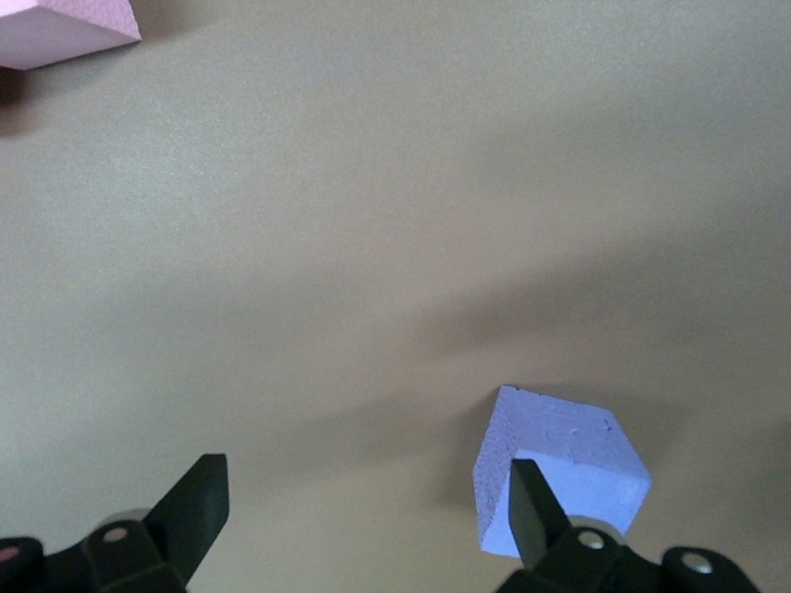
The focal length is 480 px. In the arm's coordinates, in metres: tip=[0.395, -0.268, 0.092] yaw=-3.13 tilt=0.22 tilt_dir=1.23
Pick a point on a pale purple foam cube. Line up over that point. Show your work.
Pale purple foam cube: at (42, 31)
Spot straight below the gripper: (394, 362)
Error right in the image ≈ -0.129 m
Error up in the image ≈ 0.157 m
Image right, in the arm's axes = (cos(yaw), sin(yaw)) = (cos(-3.13), sin(-3.13)) = (-1.000, -0.012)
Image up, in the arm's axes = (-sin(yaw), cos(yaw)) = (0.012, -1.000)
Move = error right × image right + error up × image up = -0.129 × (-1.000, -0.012) + 0.157 × (0.012, -1.000) = (0.131, -0.155) m
New position = tip + move = (0.395, -0.268) + (0.131, -0.155) = (0.526, -0.423) m
Distance to move = √(0.131² + (-0.155)²) = 0.203 m
Lined up before the move (within 0.02 m)? 0.203 ≥ 0.02, so no
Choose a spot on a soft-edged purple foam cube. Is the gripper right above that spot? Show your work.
Soft-edged purple foam cube: at (597, 476)
Spot straight below the gripper: (394, 362)
Error right in the image ≈ 0.093 m
Error up in the image ≈ -0.028 m
Image right, in the arm's axes = (cos(yaw), sin(yaw)) = (cos(-3.13), sin(-3.13)) = (-1.000, -0.012)
Image up, in the arm's axes = (-sin(yaw), cos(yaw)) = (0.012, -1.000)
Move = error right × image right + error up × image up = 0.093 × (-1.000, -0.012) + (-0.028) × (0.012, -1.000) = (-0.093, 0.027) m
New position = tip + move = (0.395, -0.268) + (-0.093, 0.027) = (0.302, -0.241) m
Distance to move = √((-0.093)² + 0.027²) = 0.097 m
Lined up (within 0.02 m)? 0.097 ≥ 0.02, so no
